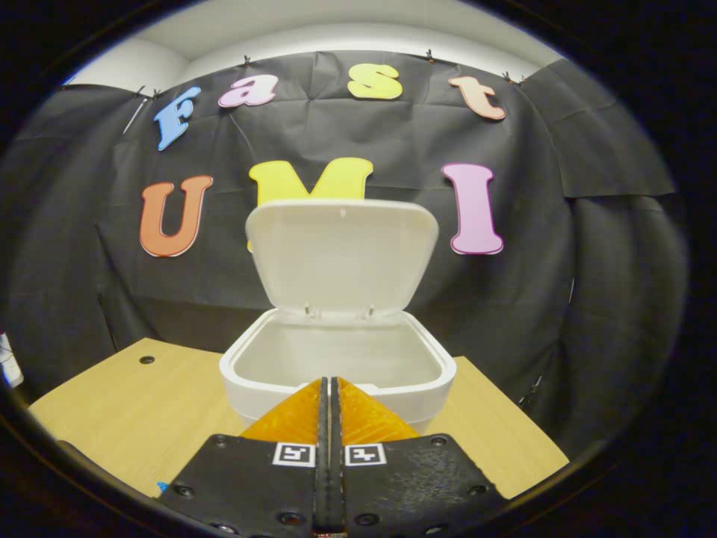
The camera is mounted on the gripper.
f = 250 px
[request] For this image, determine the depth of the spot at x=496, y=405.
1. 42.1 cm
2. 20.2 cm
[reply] 1. 42.1 cm
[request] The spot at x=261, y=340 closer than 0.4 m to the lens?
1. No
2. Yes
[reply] 2. Yes
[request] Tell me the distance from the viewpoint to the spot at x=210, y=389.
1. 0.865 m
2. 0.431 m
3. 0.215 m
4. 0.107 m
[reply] 2. 0.431 m
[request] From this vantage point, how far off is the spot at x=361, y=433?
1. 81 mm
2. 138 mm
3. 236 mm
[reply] 1. 81 mm
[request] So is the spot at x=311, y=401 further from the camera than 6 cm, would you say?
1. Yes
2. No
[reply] 1. Yes
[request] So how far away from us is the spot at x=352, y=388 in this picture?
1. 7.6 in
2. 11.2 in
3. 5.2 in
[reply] 3. 5.2 in
